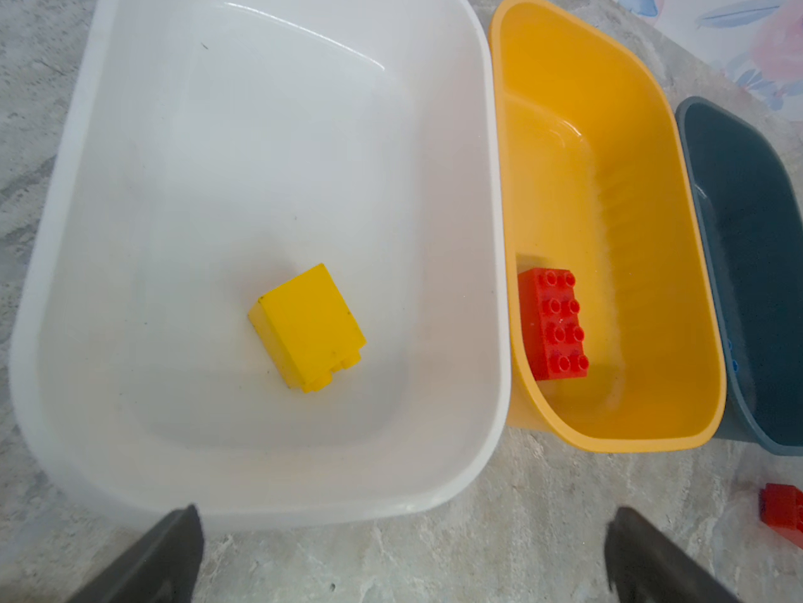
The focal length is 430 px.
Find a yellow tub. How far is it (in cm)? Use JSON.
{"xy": [596, 189], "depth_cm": 33.8}
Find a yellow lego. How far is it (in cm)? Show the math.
Position in the image: (309, 331)
Edges: (282, 284), (332, 372)
Span in pixels = sqrt((332 - 282)^2 + (372 - 284)^2) = 101 px
Real span: about 4.0 cm
Distance from the camera = focal length * real span / span in pixels = 430 * 4.0 / 101 = 17.0 cm
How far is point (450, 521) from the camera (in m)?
0.221
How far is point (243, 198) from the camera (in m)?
0.210
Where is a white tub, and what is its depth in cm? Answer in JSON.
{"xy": [280, 136], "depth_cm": 22.6}
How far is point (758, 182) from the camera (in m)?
0.383
